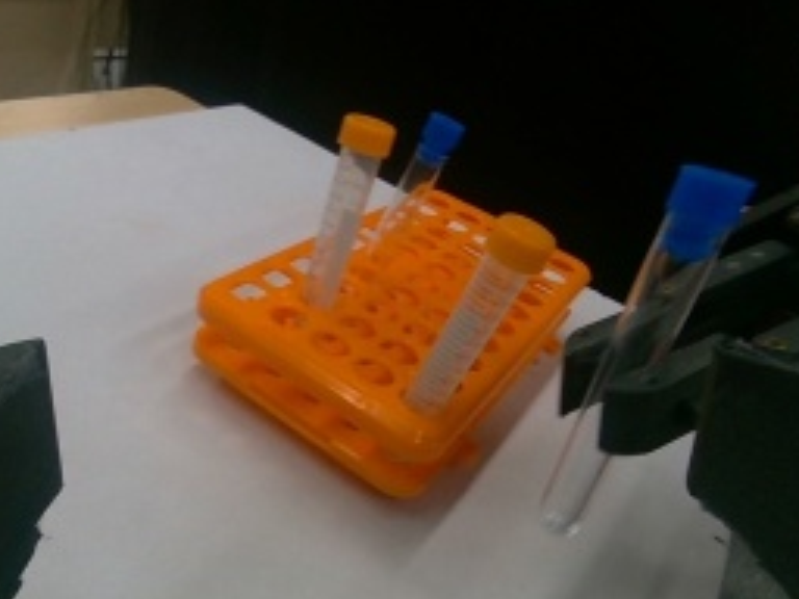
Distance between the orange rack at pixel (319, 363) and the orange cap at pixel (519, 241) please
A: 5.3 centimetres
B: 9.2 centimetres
B: 9.2 centimetres
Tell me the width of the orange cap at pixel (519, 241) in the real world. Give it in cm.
2.0 centimetres
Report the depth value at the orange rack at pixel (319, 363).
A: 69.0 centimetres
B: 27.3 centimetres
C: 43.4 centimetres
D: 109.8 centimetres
B: 27.3 centimetres
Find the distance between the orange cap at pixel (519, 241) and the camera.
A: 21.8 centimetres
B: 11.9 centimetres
A: 21.8 centimetres
